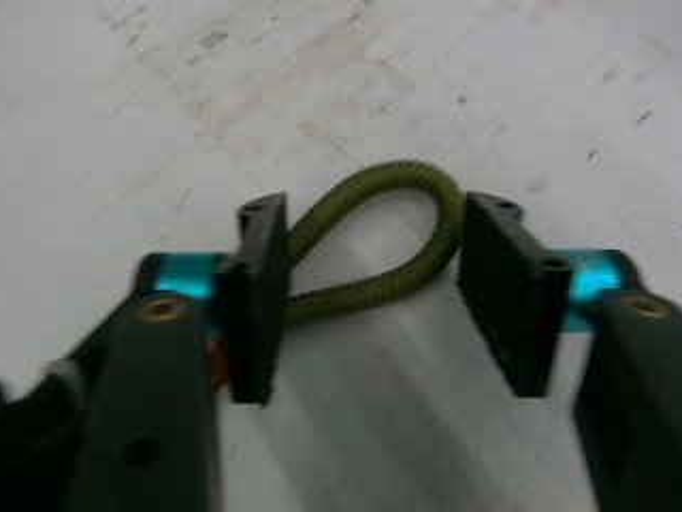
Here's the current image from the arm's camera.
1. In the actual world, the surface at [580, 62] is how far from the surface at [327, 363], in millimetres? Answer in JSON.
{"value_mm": 103}
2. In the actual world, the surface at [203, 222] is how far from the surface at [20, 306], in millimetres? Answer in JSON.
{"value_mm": 56}
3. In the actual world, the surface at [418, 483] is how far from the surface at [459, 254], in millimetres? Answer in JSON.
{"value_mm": 50}
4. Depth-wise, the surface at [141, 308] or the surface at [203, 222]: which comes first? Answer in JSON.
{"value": "surface at [141, 308]"}
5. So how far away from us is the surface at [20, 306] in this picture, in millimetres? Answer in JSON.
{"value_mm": 126}
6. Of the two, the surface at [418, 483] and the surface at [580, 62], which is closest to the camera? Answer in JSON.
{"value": "surface at [418, 483]"}
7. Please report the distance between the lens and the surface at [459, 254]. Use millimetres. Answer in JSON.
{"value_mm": 109}
